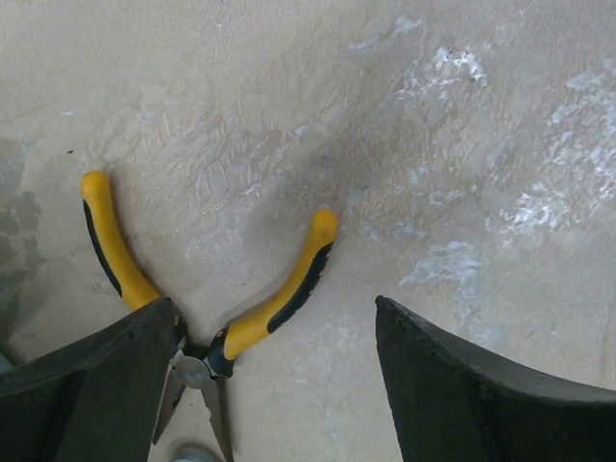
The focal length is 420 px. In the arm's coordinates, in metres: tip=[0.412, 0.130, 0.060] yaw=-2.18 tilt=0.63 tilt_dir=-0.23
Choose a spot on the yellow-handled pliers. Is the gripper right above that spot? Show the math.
Yellow-handled pliers: at (247, 334)
Spot straight below the gripper: (294, 281)
Error right in the image ≈ -0.021 m
Error up in the image ≈ -0.027 m
Image right, in the arm's axes = (cos(yaw), sin(yaw)) = (cos(-2.18), sin(-2.18)) = (-0.572, -0.820)
Image up, in the arm's axes = (-sin(yaw), cos(yaw)) = (0.820, -0.572)
Move = error right × image right + error up × image up = -0.021 × (-0.572, -0.820) + (-0.027) × (0.820, -0.572) = (-0.010, 0.033) m
New position = tip + move = (0.412, 0.130) + (-0.010, 0.033) = (0.402, 0.163) m
Distance to move = √((-0.010)² + 0.033²) = 0.034 m
Lined up (within 0.02 m)? 0.034 ≥ 0.02, so no
